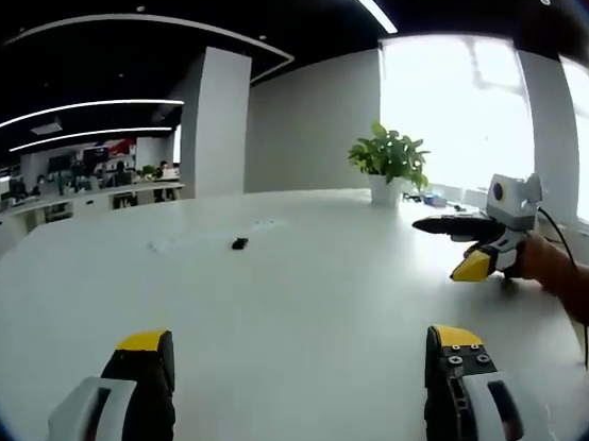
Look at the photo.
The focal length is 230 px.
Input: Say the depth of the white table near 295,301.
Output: 21 centimeters
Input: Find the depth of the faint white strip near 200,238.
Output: 39 centimeters
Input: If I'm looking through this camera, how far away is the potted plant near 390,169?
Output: 80 centimeters
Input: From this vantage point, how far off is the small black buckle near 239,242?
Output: 36 centimeters
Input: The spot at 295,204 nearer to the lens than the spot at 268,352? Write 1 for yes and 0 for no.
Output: 0
